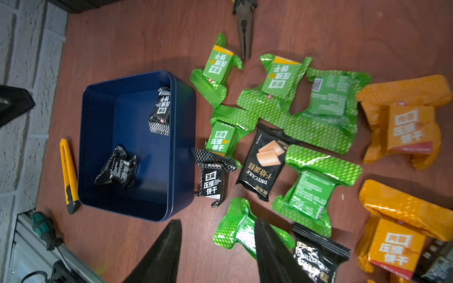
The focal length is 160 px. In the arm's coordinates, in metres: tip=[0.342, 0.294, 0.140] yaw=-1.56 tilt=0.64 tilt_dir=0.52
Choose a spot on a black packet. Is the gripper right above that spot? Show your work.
Black packet: at (257, 178)
Where the gripper would land: (251, 191)
Gap right in the picture: about 0.006 m
Gap up in the picture: about 0.016 m
Picture right, in the arm's axes = (cos(yaw), sin(yaw)) = (cos(-1.56), sin(-1.56)) = (0.011, -1.000)
Picture up, in the arm's axes = (-sin(yaw), cos(yaw)) = (1.000, 0.011)
Move = gap right * picture right + gap up * picture up = 0.006 * (0.011, -1.000) + 0.016 * (1.000, 0.011) = (0.016, -0.006) m
Target = tip + move = (0.342, 0.294) + (0.016, -0.006) = (0.358, 0.288) m
Length of the move = sqrt(0.016^2 + (-0.006)^2) = 0.017 m
Lined up (within 0.02 m)? 0.017 < 0.02, so yes
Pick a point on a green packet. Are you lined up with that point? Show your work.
Green packet: at (326, 172)
Where the gripper would land: (251, 191)
Gap right in the picture: about 0.080 m
Gap up in the picture: about 0.025 m
Picture right, in the arm's axes = (cos(yaw), sin(yaw)) = (cos(-1.56), sin(-1.56)) = (0.011, -1.000)
Picture up, in the arm's axes = (-sin(yaw), cos(yaw)) = (1.000, 0.011)
Move = gap right * picture right + gap up * picture up = 0.080 * (0.011, -1.000) + 0.025 * (1.000, 0.011) = (0.026, -0.080) m
Target = tip + move = (0.342, 0.294) + (0.026, -0.080) = (0.368, 0.214) m
Length of the move = sqrt(0.026^2 + (-0.080)^2) = 0.084 m
Lined up (within 0.02 m)? 0.084 >= 0.02, so no
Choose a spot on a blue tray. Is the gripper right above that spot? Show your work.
Blue tray: at (118, 101)
Where the gripper would land: (251, 191)
Gap right in the picture: about -0.267 m
Gap up in the picture: about 0.139 m
Picture right, in the arm's axes = (cos(yaw), sin(yaw)) = (cos(-1.56), sin(-1.56)) = (0.011, -1.000)
Picture up, in the arm's axes = (-sin(yaw), cos(yaw)) = (1.000, 0.011)
Move = gap right * picture right + gap up * picture up = -0.267 * (0.011, -1.000) + 0.139 * (1.000, 0.011) = (0.136, 0.269) m
Target = tip + move = (0.342, 0.294) + (0.136, 0.269) = (0.478, 0.563) m
Length of the move = sqrt(0.136^2 + 0.269^2) = 0.301 m
Lined up (within 0.02 m)? 0.301 >= 0.02, so no
